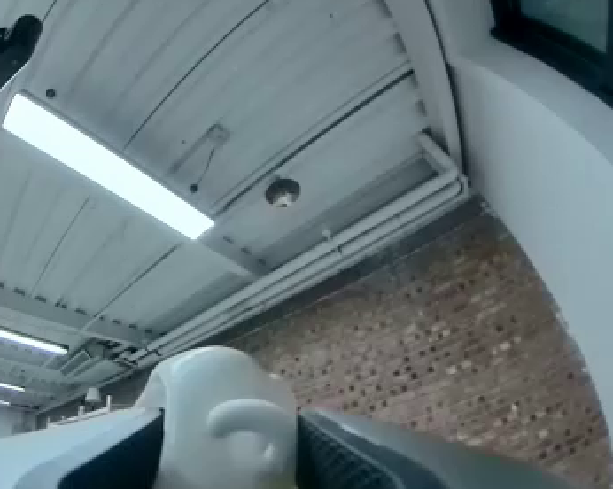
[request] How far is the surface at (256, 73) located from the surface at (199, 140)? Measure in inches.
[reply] About 19.2 inches apart.
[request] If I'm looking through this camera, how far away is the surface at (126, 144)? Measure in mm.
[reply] 1261 millimeters, roughly.
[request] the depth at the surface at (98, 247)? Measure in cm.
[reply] It's 167.3 centimeters away.
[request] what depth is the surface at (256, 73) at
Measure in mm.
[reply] The surface at (256, 73) sits about 1286 millimeters away.
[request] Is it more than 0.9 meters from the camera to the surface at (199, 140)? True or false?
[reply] True.
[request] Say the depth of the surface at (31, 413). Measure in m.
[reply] Depth: 2.816 meters.
